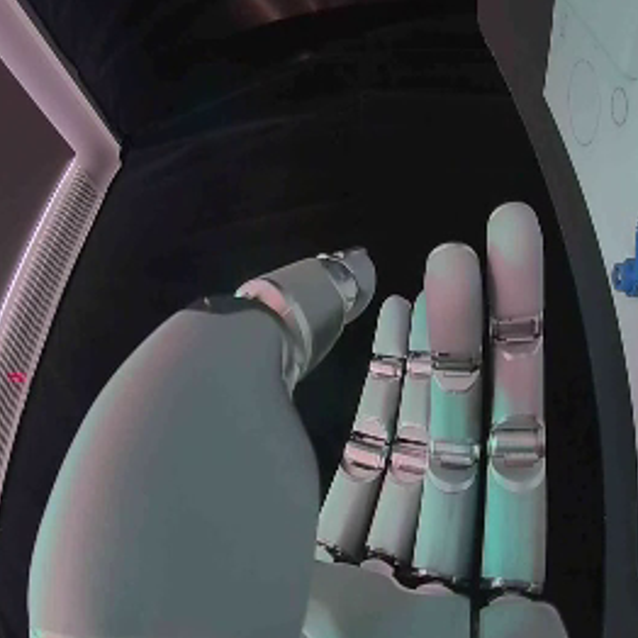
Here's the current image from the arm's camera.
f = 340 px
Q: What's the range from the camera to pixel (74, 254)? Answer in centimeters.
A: 138.9
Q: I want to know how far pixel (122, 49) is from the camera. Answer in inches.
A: 58.4
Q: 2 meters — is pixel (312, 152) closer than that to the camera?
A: yes
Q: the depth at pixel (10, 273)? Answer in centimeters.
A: 114.1
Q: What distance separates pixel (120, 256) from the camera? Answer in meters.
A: 1.230
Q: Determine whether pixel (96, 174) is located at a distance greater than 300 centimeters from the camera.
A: no
